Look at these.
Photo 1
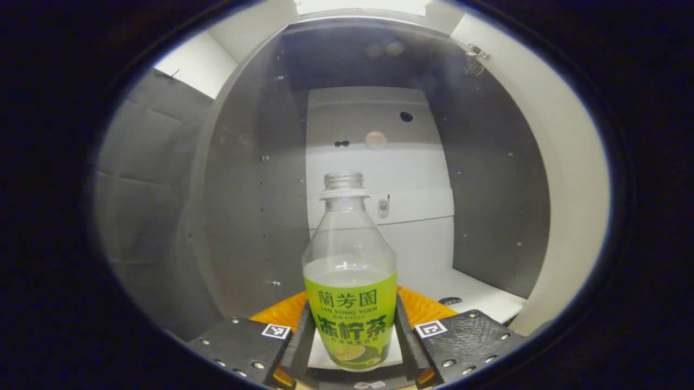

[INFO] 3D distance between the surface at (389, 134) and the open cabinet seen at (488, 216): 0.342 metres
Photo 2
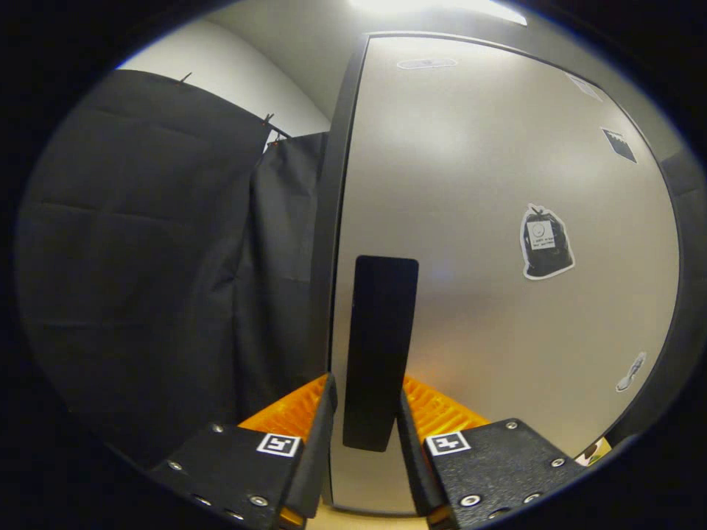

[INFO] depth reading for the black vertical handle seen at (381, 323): 0.106 metres
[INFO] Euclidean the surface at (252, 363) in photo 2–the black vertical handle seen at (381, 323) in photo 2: 0.783 metres
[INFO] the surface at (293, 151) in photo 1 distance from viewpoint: 0.323 metres
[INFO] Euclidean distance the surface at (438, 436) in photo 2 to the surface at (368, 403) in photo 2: 0.057 metres
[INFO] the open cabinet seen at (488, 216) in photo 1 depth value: 0.265 metres
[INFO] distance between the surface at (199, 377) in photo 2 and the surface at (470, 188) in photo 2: 0.933 metres
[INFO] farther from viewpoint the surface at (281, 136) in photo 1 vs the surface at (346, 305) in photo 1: the surface at (281, 136) in photo 1
